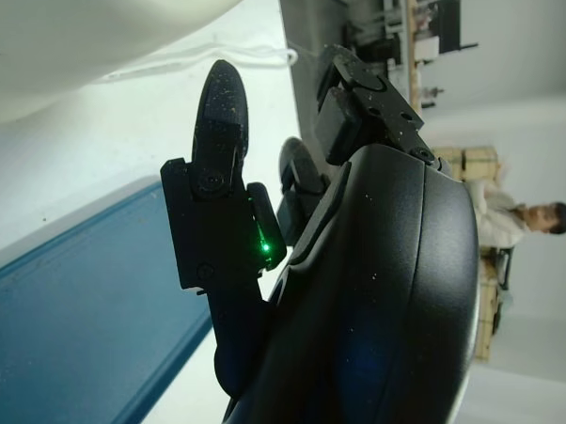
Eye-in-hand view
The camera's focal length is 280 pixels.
### how much farther is the spot at pixel column 373, row 37 compared to the spot at pixel column 259, row 119
Roughly is fine.
3214 mm

### Depth order question: does the spot at pixel column 347, row 344 come after the spot at pixel column 265, row 158 going away from the camera? (yes/no)
No

### Depth estimate for the spot at pixel column 536, row 199, please. Roughly is fine.
3667 mm

### Find the real distance, not the image one, between the spot at pixel column 194, row 196 and the spot at pixel column 259, row 119. Roughly is fine.
356 mm

### What depth does the camera see the spot at pixel column 39, row 135 at? Roughly is fine.
178 mm

### If I'm looking through this camera, how far away is the spot at pixel column 194, row 196? Roughly is fine.
79 mm

